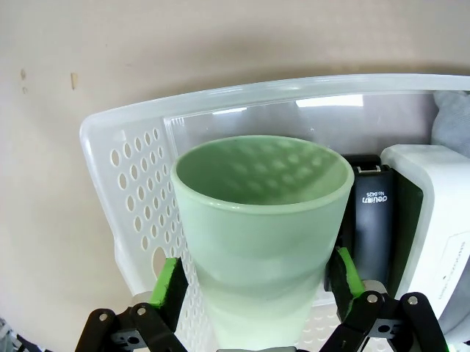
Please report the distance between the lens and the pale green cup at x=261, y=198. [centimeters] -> 14.0 cm
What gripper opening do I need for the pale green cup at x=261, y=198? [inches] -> 2.6 in
